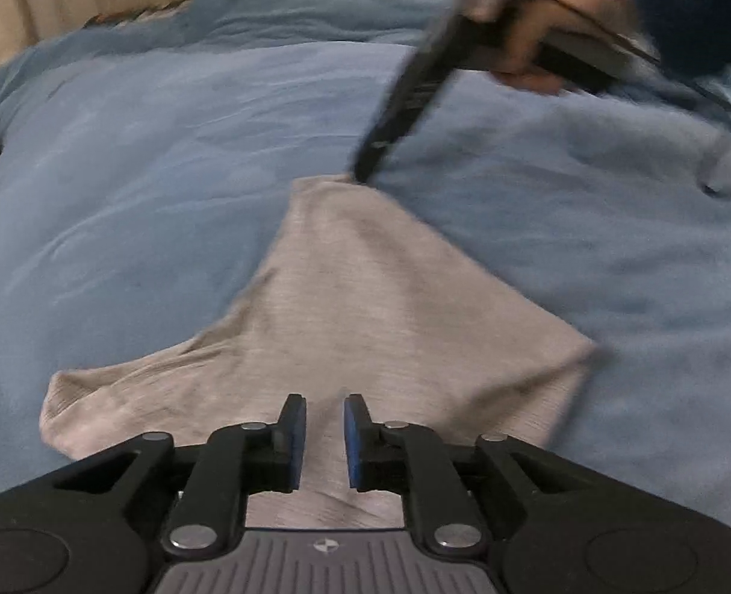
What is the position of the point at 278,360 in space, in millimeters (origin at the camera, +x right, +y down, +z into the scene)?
(-49, 36, 250)

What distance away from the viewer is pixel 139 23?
1.098 metres

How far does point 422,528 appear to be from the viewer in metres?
0.062

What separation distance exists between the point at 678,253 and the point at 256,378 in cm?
29.3

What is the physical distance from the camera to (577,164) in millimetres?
321

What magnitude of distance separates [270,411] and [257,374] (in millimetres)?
26

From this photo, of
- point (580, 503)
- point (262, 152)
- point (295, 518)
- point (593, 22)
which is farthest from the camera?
point (262, 152)

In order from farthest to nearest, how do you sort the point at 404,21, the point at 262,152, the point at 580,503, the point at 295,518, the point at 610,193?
the point at 404,21, the point at 262,152, the point at 610,193, the point at 295,518, the point at 580,503

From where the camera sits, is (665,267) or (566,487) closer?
(566,487)

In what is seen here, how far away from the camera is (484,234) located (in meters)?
0.296

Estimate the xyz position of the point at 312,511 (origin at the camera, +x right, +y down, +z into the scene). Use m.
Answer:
(-0.023, 0.098, 0.188)

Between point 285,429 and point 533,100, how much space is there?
42.1 centimetres

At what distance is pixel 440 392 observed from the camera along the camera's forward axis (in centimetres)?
22.2

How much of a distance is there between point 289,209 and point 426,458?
0.268 meters

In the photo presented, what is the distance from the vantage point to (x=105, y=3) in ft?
3.784

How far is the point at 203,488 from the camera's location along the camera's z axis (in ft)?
0.231

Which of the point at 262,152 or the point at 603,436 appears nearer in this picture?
the point at 603,436

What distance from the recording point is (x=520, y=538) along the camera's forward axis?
0.190ft

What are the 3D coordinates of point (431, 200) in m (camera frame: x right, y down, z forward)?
(0.049, -0.070, 0.322)

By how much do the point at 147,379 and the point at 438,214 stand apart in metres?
0.223

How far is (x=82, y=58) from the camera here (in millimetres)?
926

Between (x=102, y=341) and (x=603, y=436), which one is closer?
(x=603, y=436)

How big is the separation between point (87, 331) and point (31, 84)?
99.6 centimetres
